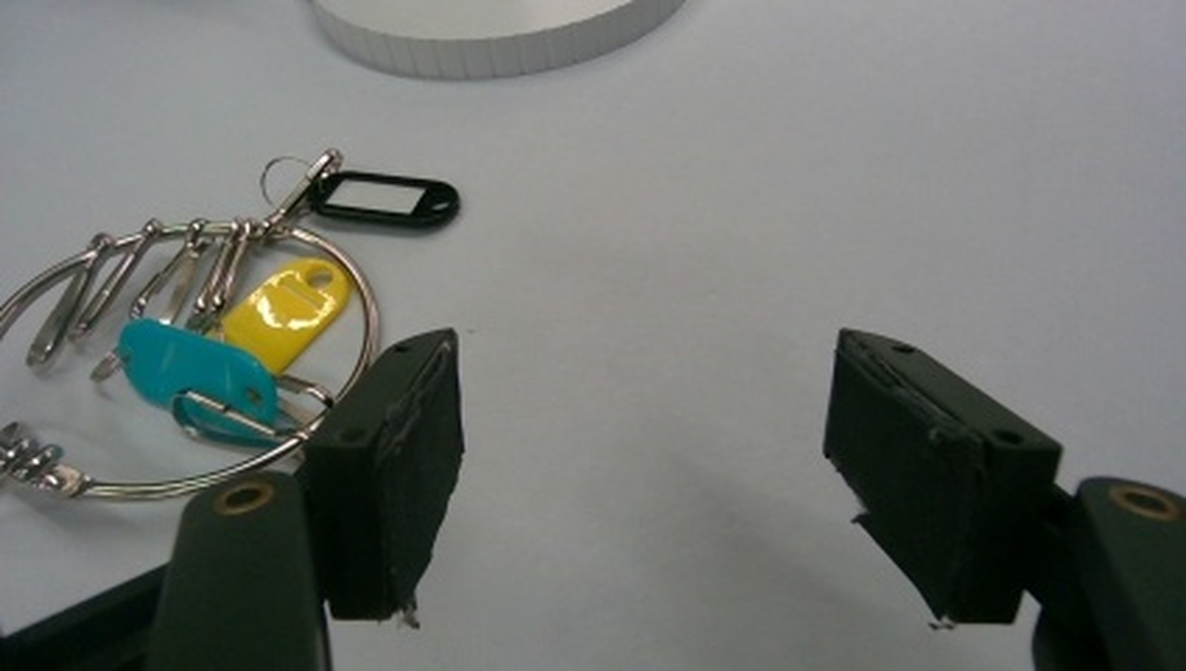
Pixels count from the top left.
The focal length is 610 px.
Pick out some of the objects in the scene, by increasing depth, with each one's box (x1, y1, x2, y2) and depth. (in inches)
1. metal key ring: [0, 221, 380, 500], 4.8 in
2. teal key tag: [115, 319, 280, 445], 5.5 in
3. yellow key tag: [221, 257, 350, 375], 6.3 in
4. black key tag: [310, 171, 462, 226], 7.3 in

